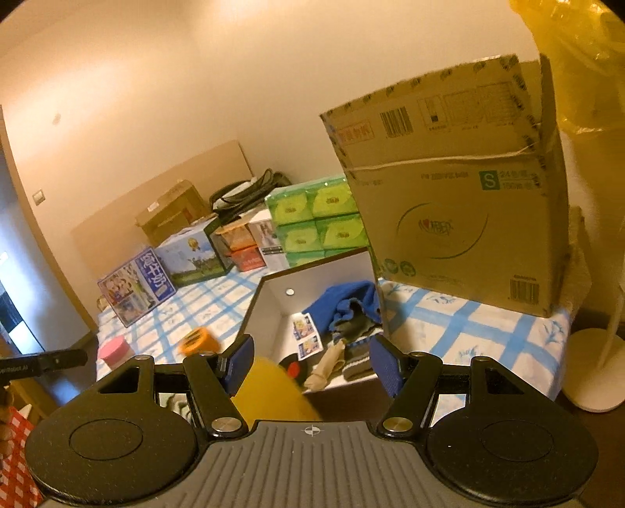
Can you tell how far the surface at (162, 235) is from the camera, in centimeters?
Approximately 155.2 cm

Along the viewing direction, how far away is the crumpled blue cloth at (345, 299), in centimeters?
Approximately 55.7 cm

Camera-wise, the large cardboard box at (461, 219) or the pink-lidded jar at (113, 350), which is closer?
The large cardboard box

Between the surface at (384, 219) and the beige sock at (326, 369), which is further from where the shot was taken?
The surface at (384, 219)

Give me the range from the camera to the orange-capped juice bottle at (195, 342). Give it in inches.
Approximately 7.9 in

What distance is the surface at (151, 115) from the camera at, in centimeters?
Approximately 159.2 cm

